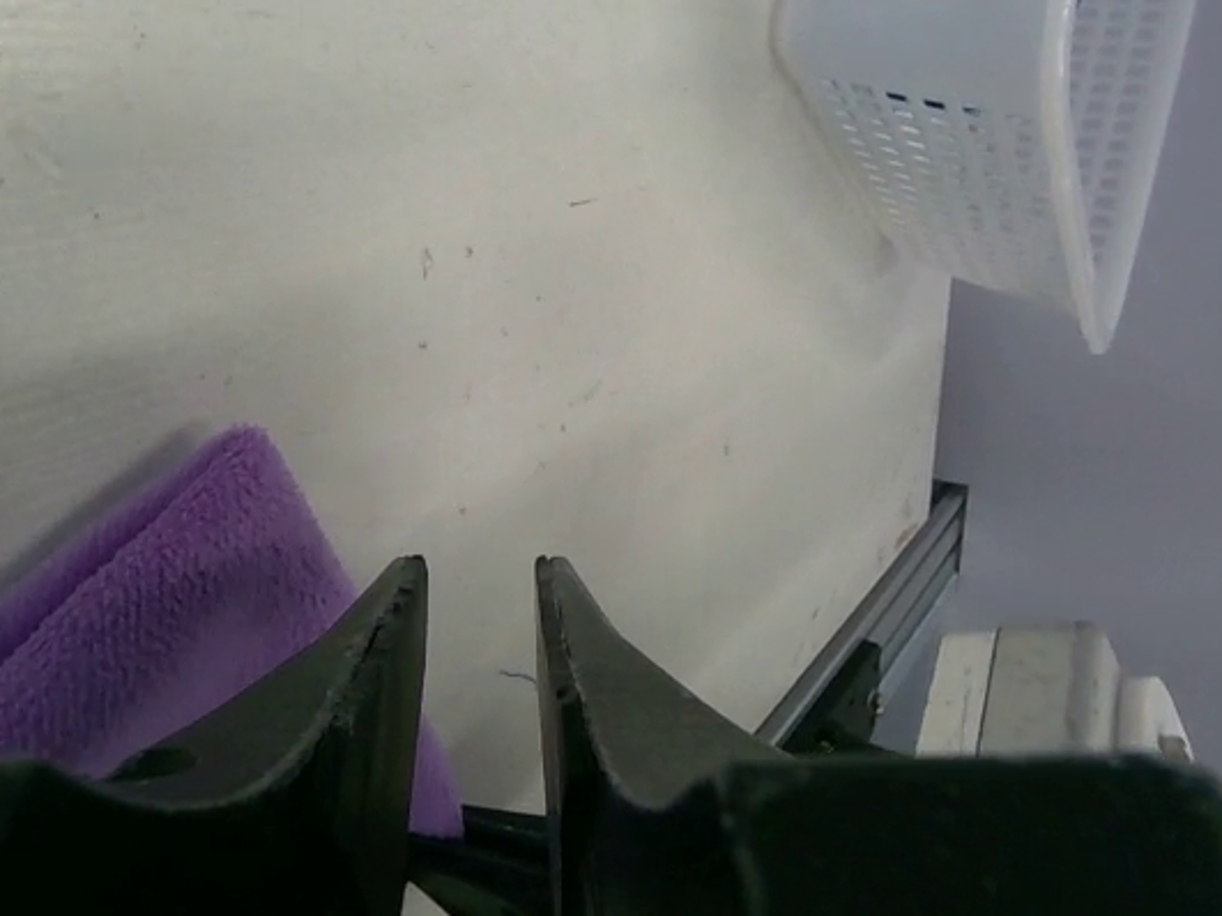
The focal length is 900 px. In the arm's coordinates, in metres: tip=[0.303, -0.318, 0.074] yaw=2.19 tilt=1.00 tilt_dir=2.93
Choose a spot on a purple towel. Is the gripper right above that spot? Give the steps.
Purple towel: pixel (199, 588)
Going straight down, the gripper lands at: (280, 492)
Gap right in the picture: about -0.020 m
Gap up in the picture: about -0.014 m
Picture right, in the arm's axes = (cos(yaw), sin(yaw)) = (cos(2.19), sin(2.19)) = (-0.580, 0.814)
Picture up, in the arm's axes = (-sin(yaw), cos(yaw)) = (-0.814, -0.580)
Move = gap right * picture right + gap up * picture up = -0.020 * (-0.580, 0.814) + (-0.014) * (-0.814, -0.580) = (0.023, -0.008) m
Target = tip + move = (0.303, -0.318) + (0.023, -0.008) = (0.326, -0.326) m
Length of the move = sqrt(0.023^2 + (-0.008)^2) = 0.024 m
Lined up (within 0.02 m)? 0.024 >= 0.02, so no
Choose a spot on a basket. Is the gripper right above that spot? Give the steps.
Basket: pixel (986, 19)
Going straight down, the gripper lands at: (280, 492)
Gap right in the picture: about 0.199 m
Gap up in the picture: about 0.111 m
Picture right, in the arm's axes = (cos(yaw), sin(yaw)) = (cos(2.19), sin(2.19)) = (-0.580, 0.814)
Picture up, in the arm's axes = (-sin(yaw), cos(yaw)) = (-0.814, -0.580)
Move = gap right * picture right + gap up * picture up = 0.199 * (-0.580, 0.814) + 0.111 * (-0.814, -0.580) = (-0.206, 0.098) m
Target = tip + move = (0.303, -0.318) + (-0.206, 0.098) = (0.097, -0.220) m
Length of the move = sqrt((-0.206)^2 + 0.098^2) = 0.228 m
Lined up (within 0.02 m)? 0.228 >= 0.02, so no
